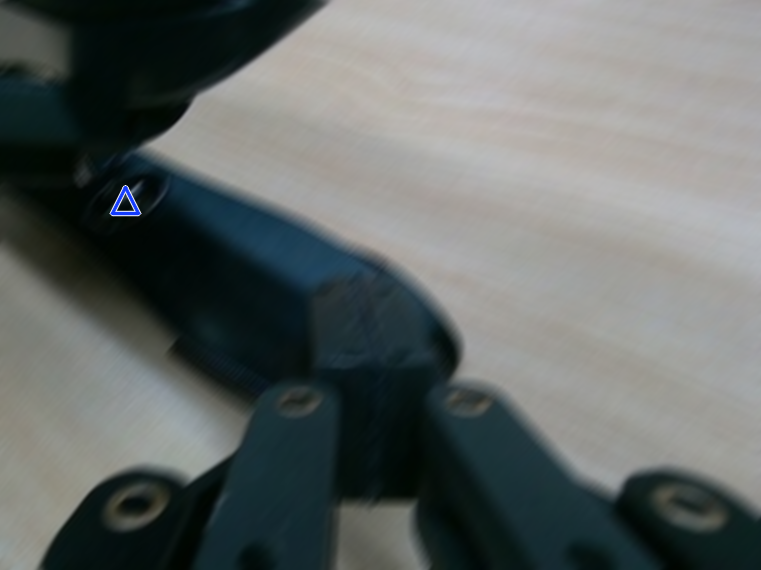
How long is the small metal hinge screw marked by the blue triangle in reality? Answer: Approximately 3 centimeters
